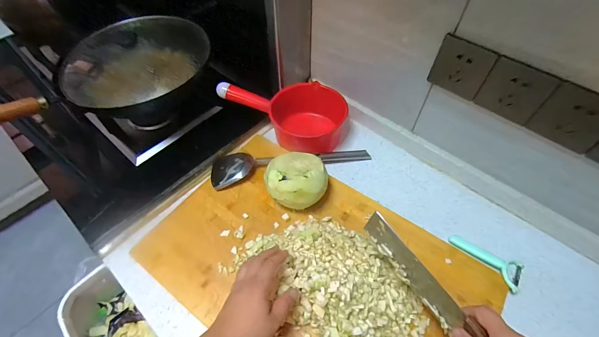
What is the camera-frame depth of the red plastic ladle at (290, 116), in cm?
68.1
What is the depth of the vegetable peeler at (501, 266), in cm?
53.9
